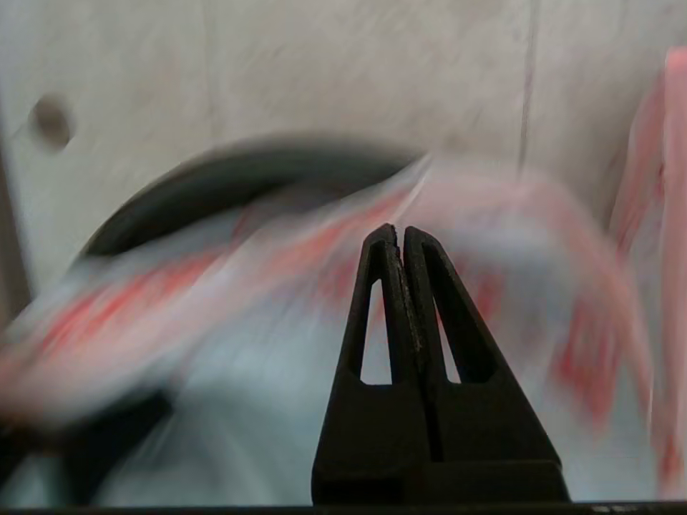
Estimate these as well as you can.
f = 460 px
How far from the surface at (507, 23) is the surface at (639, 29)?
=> 3.9 inches
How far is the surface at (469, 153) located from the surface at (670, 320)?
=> 9.0 inches
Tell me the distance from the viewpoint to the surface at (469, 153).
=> 16.2 inches
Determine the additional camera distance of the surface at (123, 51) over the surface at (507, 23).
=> 4.4 inches
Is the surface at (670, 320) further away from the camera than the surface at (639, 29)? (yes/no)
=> no
